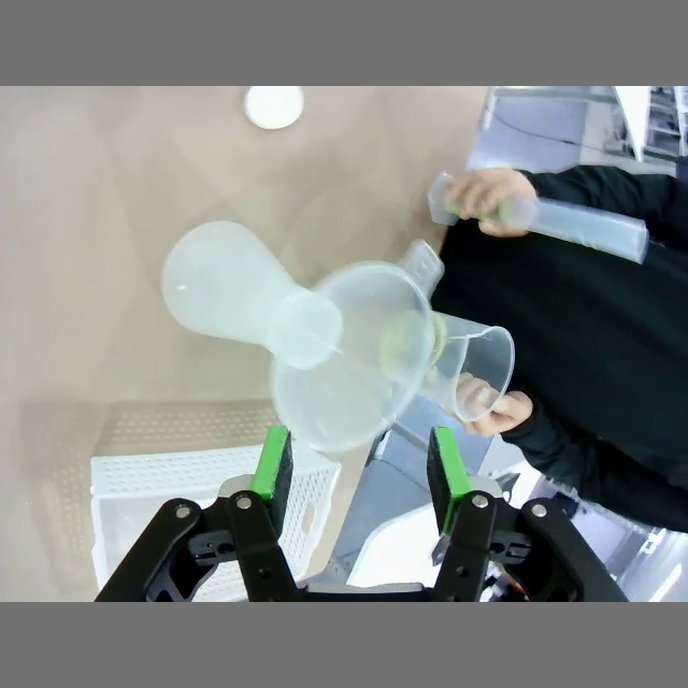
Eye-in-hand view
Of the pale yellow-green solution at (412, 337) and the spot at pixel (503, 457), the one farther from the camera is the spot at pixel (503, 457).
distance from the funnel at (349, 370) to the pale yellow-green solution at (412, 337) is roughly forty-four millimetres
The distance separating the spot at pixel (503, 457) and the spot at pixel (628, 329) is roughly nine hundred fifty-one millimetres.
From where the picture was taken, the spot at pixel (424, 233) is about five hundred millimetres away.
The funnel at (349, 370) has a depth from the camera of two hundred thirty-eight millimetres.
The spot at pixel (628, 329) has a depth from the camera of four hundred seven millimetres.
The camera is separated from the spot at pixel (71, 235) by two hundred forty-eight millimetres.
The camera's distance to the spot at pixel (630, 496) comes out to four hundred fifty-six millimetres.
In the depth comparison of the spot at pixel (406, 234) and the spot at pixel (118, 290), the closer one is the spot at pixel (118, 290).
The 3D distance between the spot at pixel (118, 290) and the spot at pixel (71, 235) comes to sixty-five millimetres.
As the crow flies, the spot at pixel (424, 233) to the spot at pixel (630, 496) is five hundred eight millimetres.
